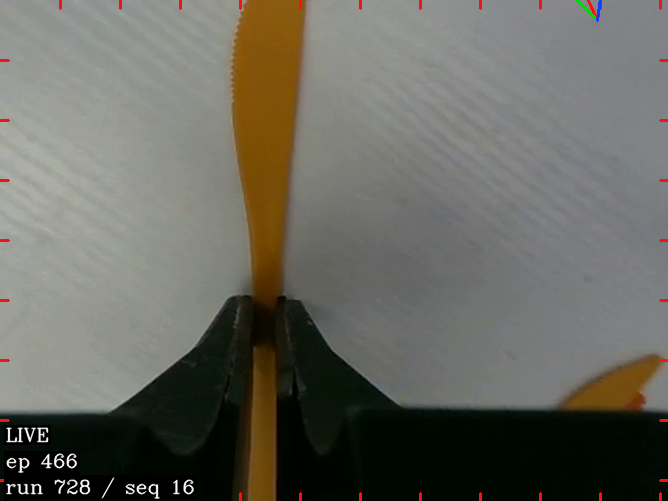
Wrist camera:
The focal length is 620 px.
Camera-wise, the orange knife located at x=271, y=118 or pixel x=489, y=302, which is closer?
orange knife located at x=271, y=118
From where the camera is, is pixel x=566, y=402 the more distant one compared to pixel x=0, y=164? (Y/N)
Y
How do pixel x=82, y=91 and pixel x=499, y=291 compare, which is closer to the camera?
pixel x=82, y=91
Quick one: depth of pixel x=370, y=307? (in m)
0.150
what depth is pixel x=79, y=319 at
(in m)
0.147
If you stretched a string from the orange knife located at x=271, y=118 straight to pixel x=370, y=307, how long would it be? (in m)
0.051
